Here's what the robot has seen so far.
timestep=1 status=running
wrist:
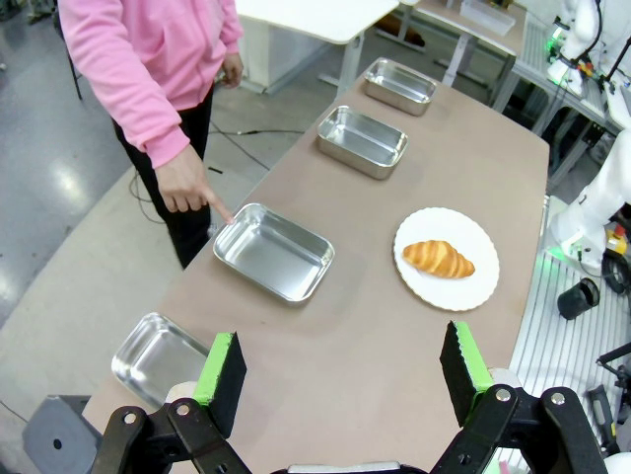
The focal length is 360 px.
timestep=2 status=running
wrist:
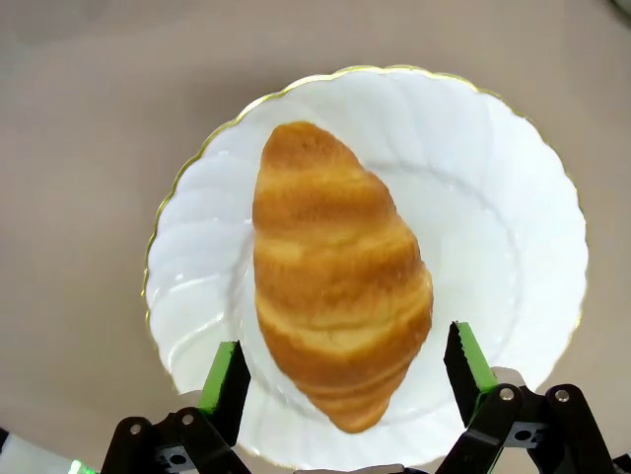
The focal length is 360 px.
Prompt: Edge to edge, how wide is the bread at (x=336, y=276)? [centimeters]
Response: 6.6 centimetres

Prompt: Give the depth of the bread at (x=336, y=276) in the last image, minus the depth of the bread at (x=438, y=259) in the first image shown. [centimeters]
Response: -51.0 centimetres

